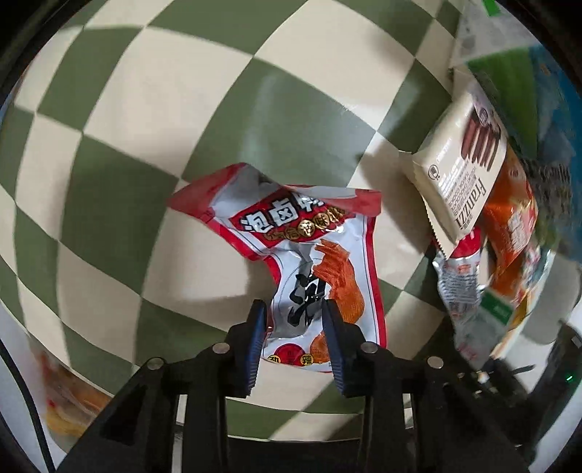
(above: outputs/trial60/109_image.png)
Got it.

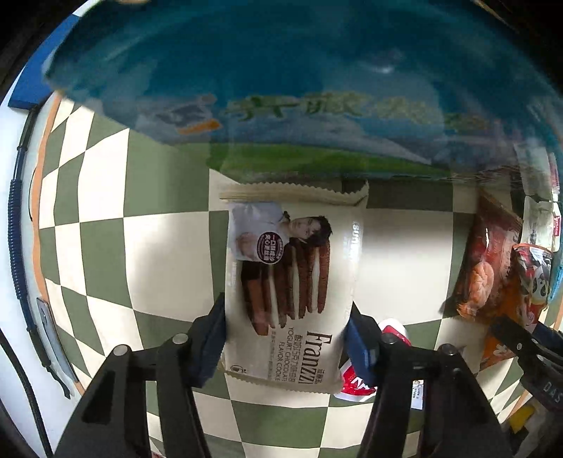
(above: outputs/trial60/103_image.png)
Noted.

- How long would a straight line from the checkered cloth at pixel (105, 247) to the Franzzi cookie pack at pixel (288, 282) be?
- 15.4 centimetres
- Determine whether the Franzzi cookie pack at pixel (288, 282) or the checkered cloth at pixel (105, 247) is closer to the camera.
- The Franzzi cookie pack
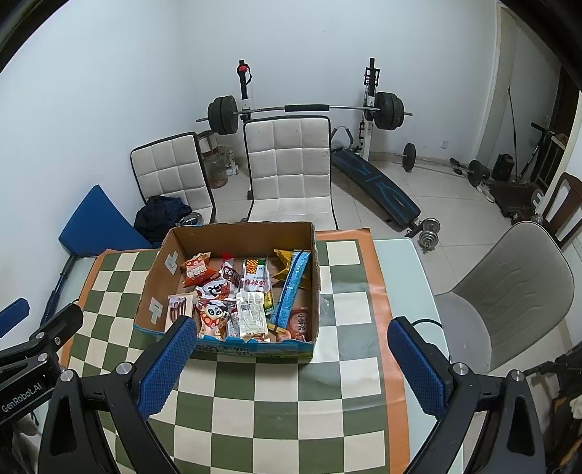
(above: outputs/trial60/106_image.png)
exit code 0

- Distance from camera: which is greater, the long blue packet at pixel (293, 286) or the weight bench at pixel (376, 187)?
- The weight bench
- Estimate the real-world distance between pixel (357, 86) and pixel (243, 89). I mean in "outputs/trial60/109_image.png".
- 5.8 centimetres
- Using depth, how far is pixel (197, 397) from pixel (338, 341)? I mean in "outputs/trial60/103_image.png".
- 13.8 centimetres
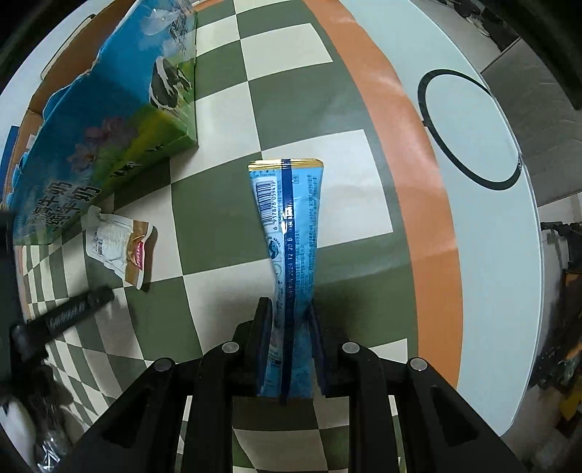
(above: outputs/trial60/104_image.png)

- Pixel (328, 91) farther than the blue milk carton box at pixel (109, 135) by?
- 4.2 centimetres
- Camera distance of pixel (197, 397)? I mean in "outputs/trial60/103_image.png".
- 13.6 centimetres
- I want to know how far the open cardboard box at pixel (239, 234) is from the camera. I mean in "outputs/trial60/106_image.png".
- 49.8 centimetres
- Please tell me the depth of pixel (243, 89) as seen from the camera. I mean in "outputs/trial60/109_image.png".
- 8.4 centimetres
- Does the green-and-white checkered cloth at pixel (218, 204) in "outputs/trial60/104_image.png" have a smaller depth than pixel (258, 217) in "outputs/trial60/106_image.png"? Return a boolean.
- True
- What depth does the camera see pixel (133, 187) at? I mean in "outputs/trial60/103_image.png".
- 12.8 centimetres
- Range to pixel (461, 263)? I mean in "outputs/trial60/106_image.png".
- 132.7 centimetres
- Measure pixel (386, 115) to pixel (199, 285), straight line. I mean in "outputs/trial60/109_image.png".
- 13.8 centimetres
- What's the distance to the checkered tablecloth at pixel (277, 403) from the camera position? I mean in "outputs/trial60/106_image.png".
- 33.1 centimetres
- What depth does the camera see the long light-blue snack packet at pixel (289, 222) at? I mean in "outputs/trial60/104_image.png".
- 12.8 centimetres
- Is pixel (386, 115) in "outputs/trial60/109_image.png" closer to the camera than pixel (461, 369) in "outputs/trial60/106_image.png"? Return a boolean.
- False
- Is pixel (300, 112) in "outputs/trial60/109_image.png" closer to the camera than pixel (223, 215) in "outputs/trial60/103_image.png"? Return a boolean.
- True
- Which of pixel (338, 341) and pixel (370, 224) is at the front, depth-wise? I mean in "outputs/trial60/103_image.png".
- Pixel (338, 341)
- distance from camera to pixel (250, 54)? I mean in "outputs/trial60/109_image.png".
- 7.7 centimetres
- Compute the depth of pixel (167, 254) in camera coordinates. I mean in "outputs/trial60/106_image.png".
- 46.8 centimetres
